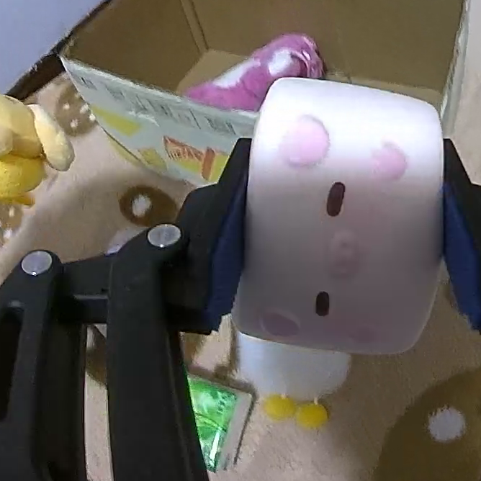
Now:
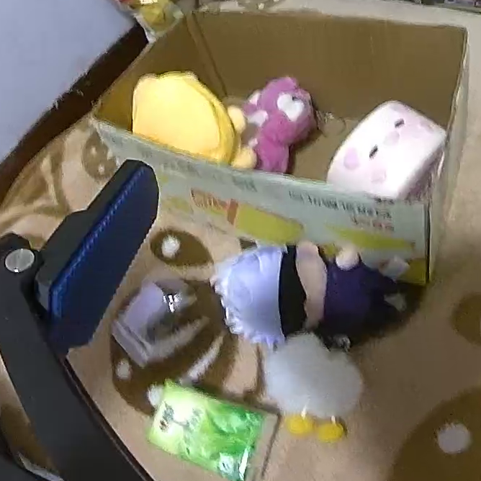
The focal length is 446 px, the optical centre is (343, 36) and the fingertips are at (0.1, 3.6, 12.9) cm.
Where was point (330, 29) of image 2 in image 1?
out of view
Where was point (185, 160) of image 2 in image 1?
[158, 98]
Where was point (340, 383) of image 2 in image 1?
[322, 361]
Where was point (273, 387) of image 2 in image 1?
[248, 363]
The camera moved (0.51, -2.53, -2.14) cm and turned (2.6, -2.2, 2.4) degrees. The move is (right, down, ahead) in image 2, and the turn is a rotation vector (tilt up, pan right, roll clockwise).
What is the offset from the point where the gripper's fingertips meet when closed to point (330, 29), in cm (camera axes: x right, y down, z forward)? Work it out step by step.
In image 1: out of view, so can't triangulate
Depth by eye ~ 33.8 cm
Right of the camera = (x - centre x) * depth / focal length = (330 - 343) * 33.8 / 446 = -1.0 cm
Down from the camera = (y - centre y) * depth / focal length = (29 - 36) * 33.8 / 446 = -0.5 cm
From the fingertips = (right, down, depth) - fingertips = (-1.0, -0.5, 33.8) - (0.1, 3.6, 12.9) = (-1.1, -4.1, 20.9) cm
Between the fingers? no
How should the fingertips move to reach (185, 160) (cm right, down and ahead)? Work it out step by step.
In image 1: (158, 98)
Lens distortion: too large to triangulate
Depth by eye ~ 24.5 cm
Right of the camera ~ -9.4 cm
Down from the camera ~ 7.3 cm
From the fingertips = (right, down, depth) - fingertips = (-9.4, 7.3, 24.5) - (0.1, 3.6, 12.9) = (-9.5, 3.7, 11.6) cm
Between the fingers? no
